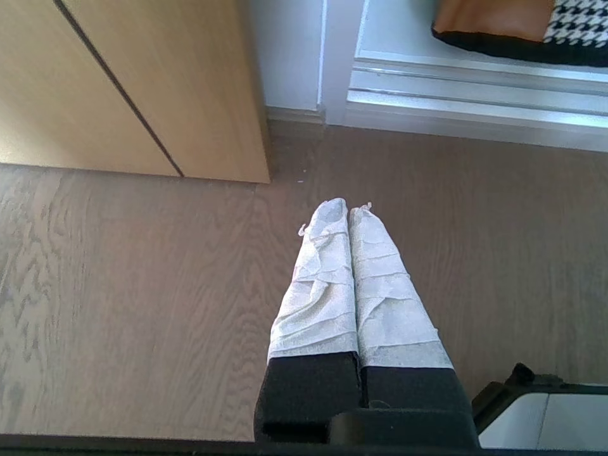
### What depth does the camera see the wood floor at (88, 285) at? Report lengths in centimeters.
about 70.6 centimeters

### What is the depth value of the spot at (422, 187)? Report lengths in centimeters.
about 76.8 centimeters

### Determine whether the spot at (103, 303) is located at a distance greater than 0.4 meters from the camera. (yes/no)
yes

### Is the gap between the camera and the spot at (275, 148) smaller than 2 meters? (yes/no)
yes

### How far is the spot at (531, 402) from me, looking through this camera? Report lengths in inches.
about 16.7 inches

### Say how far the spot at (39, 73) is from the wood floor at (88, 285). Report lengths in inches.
about 14.5 inches

